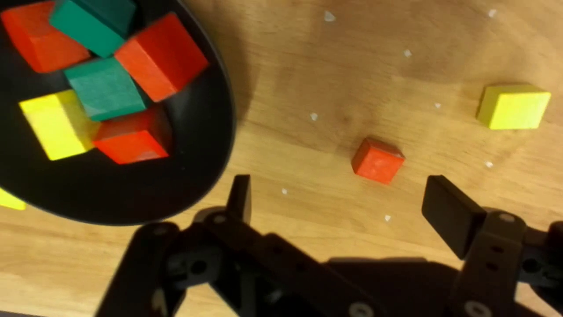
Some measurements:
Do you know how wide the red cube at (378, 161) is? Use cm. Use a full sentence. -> The span of the red cube at (378, 161) from edge to edge is 3.7 cm.
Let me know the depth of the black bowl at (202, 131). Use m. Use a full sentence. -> The distance from the camera to the black bowl at (202, 131) is 0.236 m.
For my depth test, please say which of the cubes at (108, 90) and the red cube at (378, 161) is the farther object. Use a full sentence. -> Of the cubes at (108, 90) and the red cube at (378, 161), the more remote from the camera is the red cube.
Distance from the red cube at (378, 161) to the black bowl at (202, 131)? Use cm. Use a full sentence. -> Between the black bowl at (202, 131) and the red cube at (378, 161), the distance is 13.8 cm.
